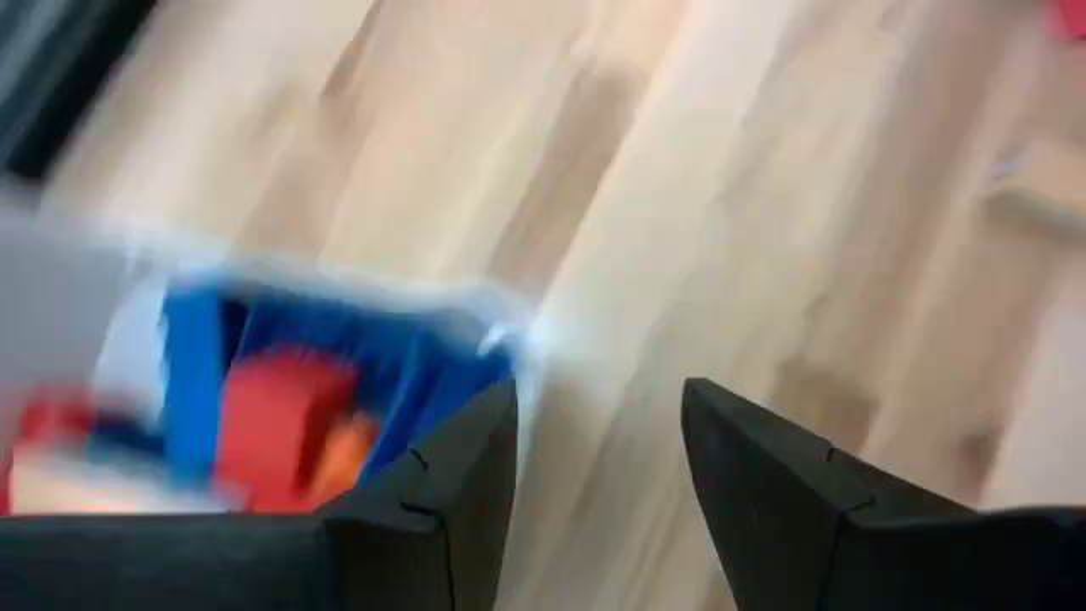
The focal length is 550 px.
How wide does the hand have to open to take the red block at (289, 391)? My estimate is 34 mm.
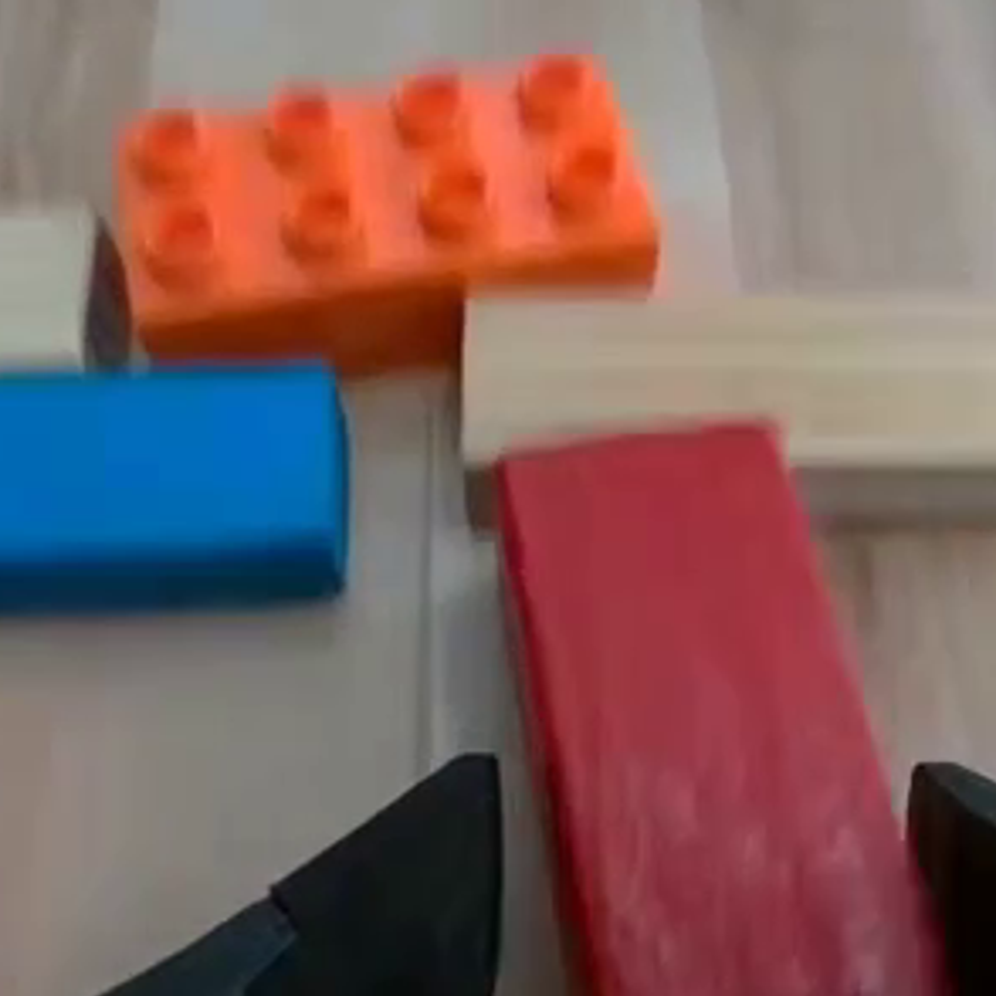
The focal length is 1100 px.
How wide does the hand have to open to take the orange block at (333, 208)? My estimate is 34 mm.
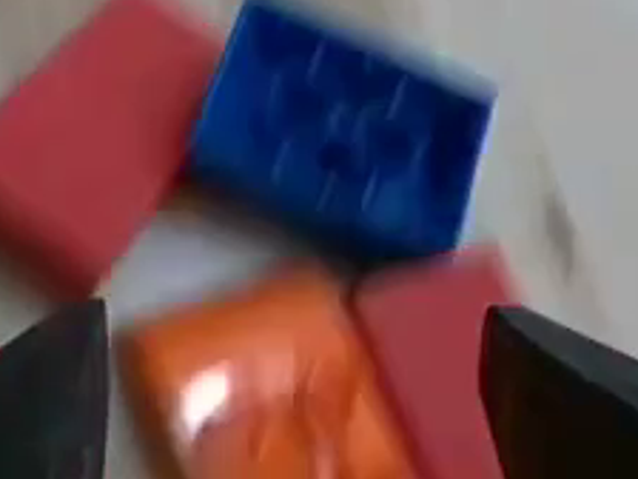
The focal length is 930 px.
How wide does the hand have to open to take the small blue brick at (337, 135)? My estimate is 47 mm.
